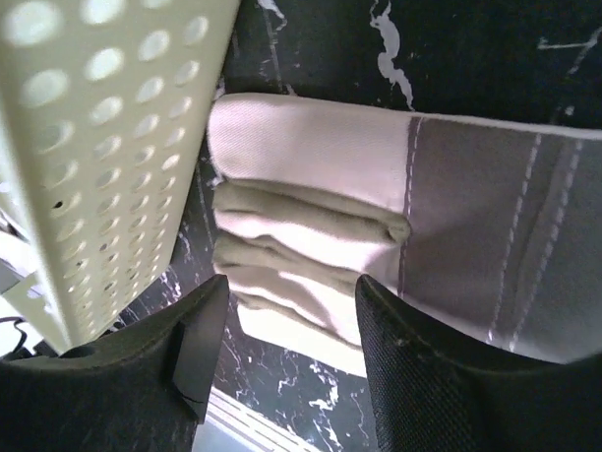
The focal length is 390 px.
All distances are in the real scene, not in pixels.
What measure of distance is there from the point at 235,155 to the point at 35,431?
0.376ft

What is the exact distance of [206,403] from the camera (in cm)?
11.7

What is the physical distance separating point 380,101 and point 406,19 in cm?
2.4

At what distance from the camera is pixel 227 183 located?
6.55 inches

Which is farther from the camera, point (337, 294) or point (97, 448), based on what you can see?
point (337, 294)

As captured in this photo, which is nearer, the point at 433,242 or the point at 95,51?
the point at 95,51

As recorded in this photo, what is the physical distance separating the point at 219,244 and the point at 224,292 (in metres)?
0.056

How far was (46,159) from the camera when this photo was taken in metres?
0.092

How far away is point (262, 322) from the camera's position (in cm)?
21.0

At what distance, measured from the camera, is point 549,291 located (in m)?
0.120

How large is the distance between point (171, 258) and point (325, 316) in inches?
5.10

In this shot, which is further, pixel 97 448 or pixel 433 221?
pixel 433 221

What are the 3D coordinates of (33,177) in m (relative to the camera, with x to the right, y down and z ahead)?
(-0.065, -0.012, 0.092)

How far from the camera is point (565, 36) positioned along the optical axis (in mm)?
85

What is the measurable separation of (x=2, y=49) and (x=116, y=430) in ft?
0.224

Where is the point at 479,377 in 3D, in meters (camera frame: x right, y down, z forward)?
(0.024, 0.020, 0.051)

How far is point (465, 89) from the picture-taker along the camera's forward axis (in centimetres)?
10.2

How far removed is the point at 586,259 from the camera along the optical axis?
0.355ft

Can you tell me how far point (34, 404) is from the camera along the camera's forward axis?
0.044m

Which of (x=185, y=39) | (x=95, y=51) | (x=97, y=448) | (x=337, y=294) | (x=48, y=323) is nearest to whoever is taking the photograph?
(x=97, y=448)

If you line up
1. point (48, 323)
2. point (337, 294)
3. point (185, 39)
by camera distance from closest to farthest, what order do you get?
point (185, 39), point (337, 294), point (48, 323)

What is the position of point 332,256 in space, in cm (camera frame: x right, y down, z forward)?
(1.3, 1.2, 15.2)

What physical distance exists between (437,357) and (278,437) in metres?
0.334
